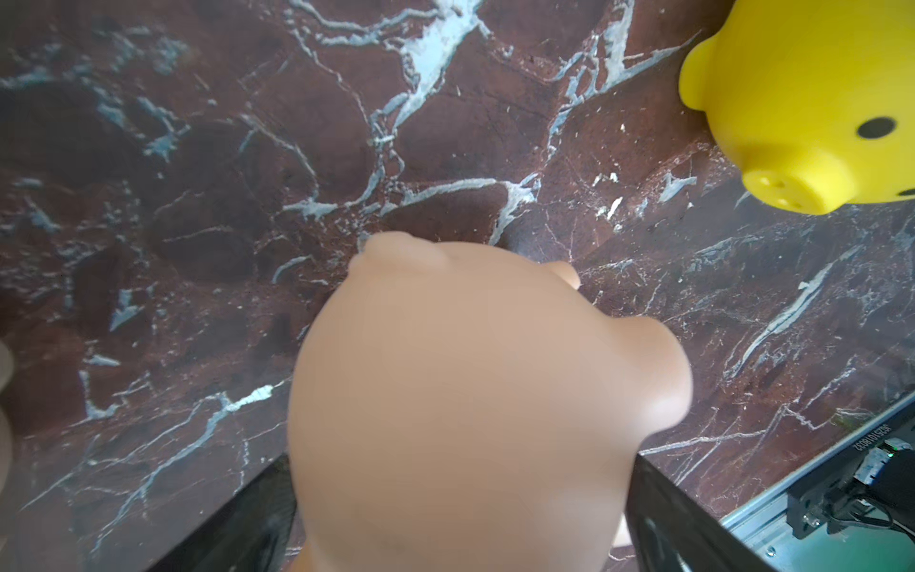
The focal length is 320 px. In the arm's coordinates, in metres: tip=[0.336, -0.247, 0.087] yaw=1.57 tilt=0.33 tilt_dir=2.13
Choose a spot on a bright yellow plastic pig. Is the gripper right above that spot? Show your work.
Bright yellow plastic pig: pixel (798, 82)
Where the gripper would land: (416, 351)
Gap right in the picture ≈ 0.125 m
Gap up in the picture ≈ 0.105 m
Picture right, in the arm's axes = (cos(yaw), sin(yaw)) = (cos(1.57), sin(1.57)) = (0.001, 1.000)
Picture up, in the arm's axes = (-sin(yaw), cos(yaw)) = (-1.000, 0.001)
Move = gap right × picture right + gap up × picture up = 0.125 × (0.001, 1.000) + 0.105 × (-1.000, 0.001) = (-0.105, 0.125) m
New position = tip + move = (0.336, -0.247) + (-0.105, 0.125) = (0.231, -0.122) m
Distance to move = √((-0.105)² + 0.125²) = 0.163 m
Lined up (within 0.02 m)? 0.163 ≥ 0.02, so no
